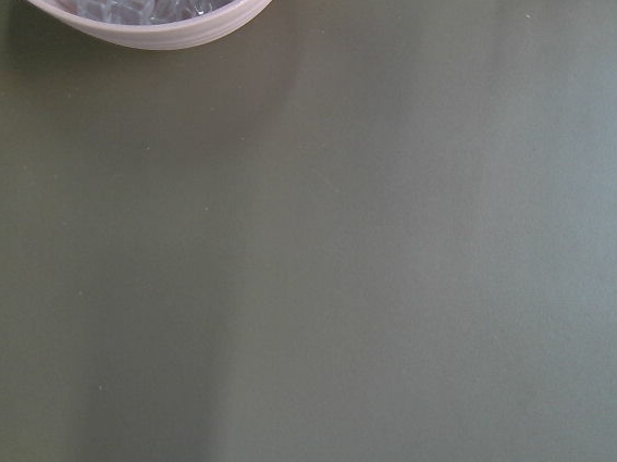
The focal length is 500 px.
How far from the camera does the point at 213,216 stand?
13.49 inches

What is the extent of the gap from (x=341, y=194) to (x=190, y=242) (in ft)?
0.355

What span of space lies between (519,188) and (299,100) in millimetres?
165

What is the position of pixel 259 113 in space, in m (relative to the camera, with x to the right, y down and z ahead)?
(-0.034, -0.081, 0.349)

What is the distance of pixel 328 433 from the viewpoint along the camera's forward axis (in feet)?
1.106

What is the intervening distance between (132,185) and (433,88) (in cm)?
22.0

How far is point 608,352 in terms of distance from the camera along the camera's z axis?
35.0 cm

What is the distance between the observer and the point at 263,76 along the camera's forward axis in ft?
1.150

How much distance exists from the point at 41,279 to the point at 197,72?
17.7 cm

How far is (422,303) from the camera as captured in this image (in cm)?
34.5

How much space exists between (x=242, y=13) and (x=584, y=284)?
0.291 meters

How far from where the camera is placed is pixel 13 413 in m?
0.329

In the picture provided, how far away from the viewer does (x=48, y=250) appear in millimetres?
338

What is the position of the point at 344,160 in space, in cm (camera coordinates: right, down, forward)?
(2.5, -4.9, 34.9)

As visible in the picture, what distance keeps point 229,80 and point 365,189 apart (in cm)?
12.1

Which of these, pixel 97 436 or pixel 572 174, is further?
pixel 572 174

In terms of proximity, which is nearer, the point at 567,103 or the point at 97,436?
the point at 97,436

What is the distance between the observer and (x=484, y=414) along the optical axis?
342 mm

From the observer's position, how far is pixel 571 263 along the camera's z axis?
0.352m

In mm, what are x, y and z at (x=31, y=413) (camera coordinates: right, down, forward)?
(-184, 121, 329)
